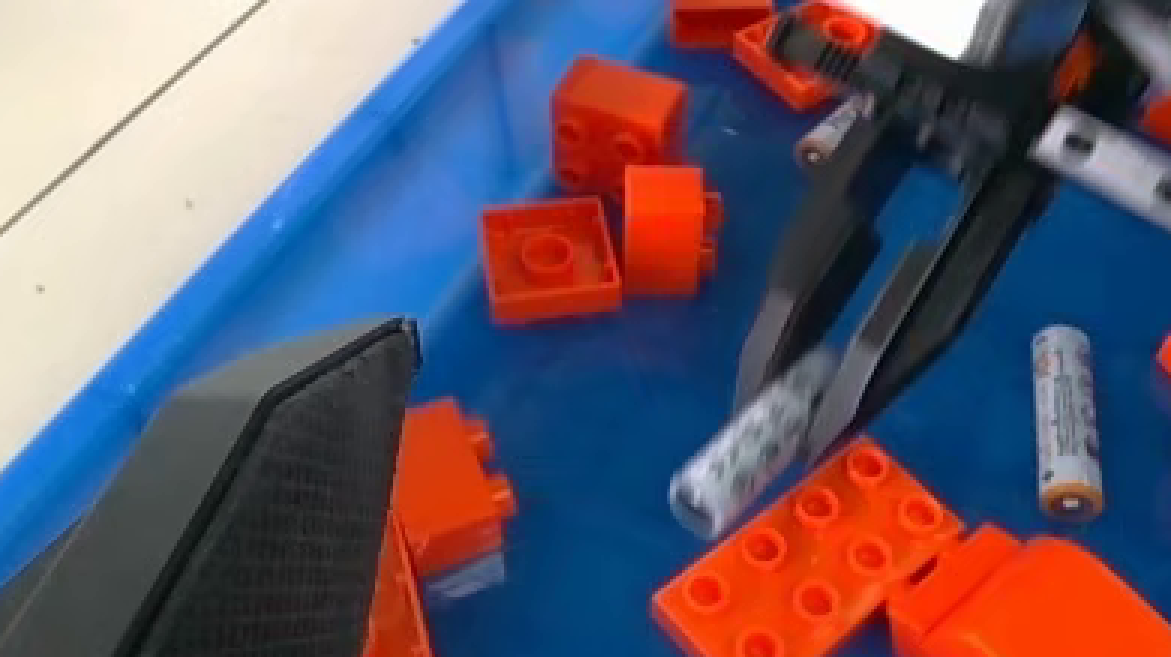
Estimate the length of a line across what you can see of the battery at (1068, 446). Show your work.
Real size ≈ 4.4 cm
Edges: (1060, 327), (1073, 519)
Apparent size = sqrt((1073 - 1060)^2 + (519 - 327)^2) = 192 px
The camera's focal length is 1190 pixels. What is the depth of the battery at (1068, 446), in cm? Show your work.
Distance from the camera = focal length * real size / apparent size = 1190 * 4.4 / 192 = 27.3 cm
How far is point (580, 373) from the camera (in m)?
0.27
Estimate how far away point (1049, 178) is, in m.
0.23
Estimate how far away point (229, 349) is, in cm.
21.2
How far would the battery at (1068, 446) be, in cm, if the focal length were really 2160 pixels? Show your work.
Distance from the camera = focal length * real size / apparent size = 2160 * 4.4 / 192 = 49.5 cm
